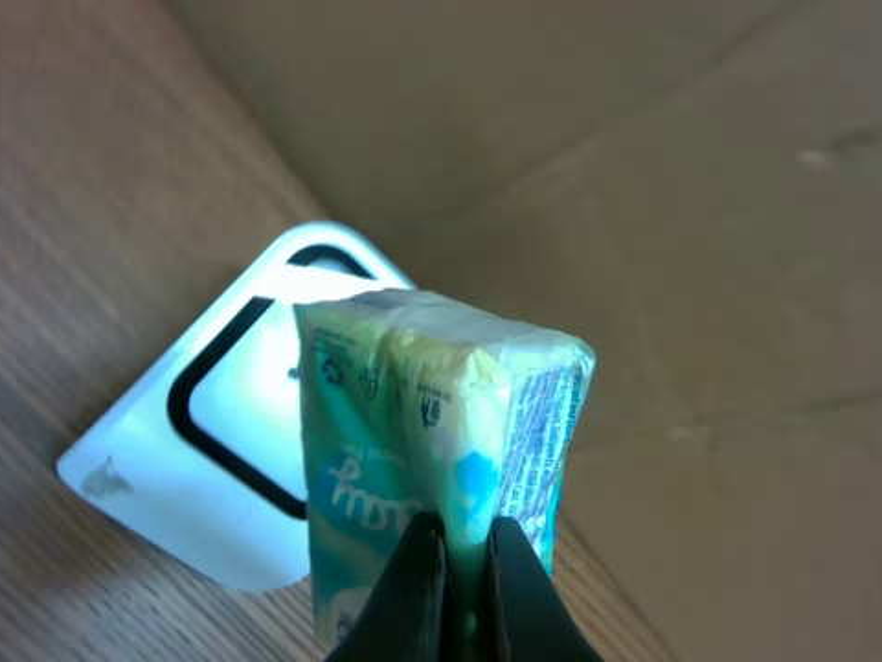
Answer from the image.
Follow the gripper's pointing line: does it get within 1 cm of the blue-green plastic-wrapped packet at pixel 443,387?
No.
